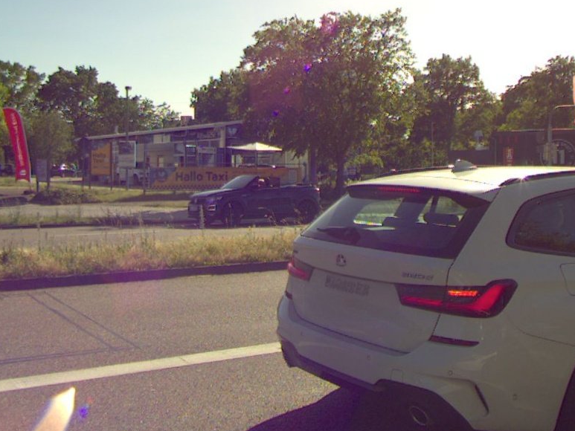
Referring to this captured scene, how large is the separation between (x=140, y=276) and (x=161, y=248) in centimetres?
85

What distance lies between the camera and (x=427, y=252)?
3.50 m

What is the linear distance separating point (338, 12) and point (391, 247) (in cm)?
3008

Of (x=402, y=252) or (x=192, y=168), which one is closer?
(x=402, y=252)

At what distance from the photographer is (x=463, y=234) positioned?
11.6 ft

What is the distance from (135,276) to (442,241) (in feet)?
19.4

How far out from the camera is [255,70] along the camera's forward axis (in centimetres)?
3084

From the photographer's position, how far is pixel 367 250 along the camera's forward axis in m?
3.71

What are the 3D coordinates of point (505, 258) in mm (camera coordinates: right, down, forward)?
(1023, 191, 3558)

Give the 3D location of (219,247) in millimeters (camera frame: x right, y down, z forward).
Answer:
(-959, 428, 10153)

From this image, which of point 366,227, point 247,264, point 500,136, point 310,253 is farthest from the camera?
point 500,136

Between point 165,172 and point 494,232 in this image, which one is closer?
point 494,232

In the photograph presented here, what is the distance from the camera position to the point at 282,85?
99.4 ft

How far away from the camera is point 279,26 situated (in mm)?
31516

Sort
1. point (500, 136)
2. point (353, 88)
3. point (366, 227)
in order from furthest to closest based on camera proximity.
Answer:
point (500, 136), point (353, 88), point (366, 227)

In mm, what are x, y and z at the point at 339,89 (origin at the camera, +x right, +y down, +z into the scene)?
(2427, -5761, 34601)

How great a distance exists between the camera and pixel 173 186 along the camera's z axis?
34.3 metres

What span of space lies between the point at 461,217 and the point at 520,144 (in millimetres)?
79198

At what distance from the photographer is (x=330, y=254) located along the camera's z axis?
13.1ft

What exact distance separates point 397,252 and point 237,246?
22.3 ft

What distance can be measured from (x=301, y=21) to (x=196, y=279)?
25906 mm

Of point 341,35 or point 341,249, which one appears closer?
point 341,249

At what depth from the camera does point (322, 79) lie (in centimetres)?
3107
